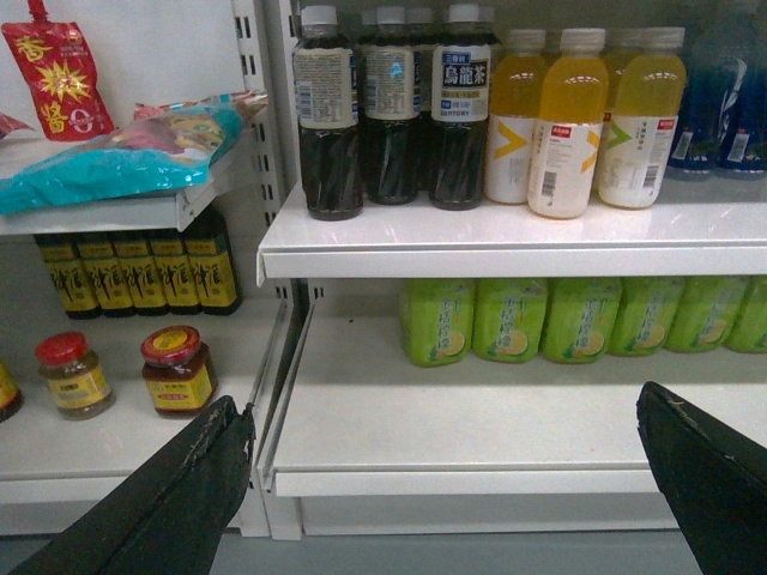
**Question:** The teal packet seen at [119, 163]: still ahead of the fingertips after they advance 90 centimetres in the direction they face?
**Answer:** No

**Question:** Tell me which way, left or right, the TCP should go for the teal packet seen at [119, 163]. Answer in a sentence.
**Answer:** Relative to my fingers, the teal packet seen at [119, 163] is on my left.

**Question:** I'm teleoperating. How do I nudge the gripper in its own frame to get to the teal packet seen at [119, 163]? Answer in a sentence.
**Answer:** The gripper should go 24.4 centimetres to the left, 4.7 centimetres down and 35.2 centimetres forward.

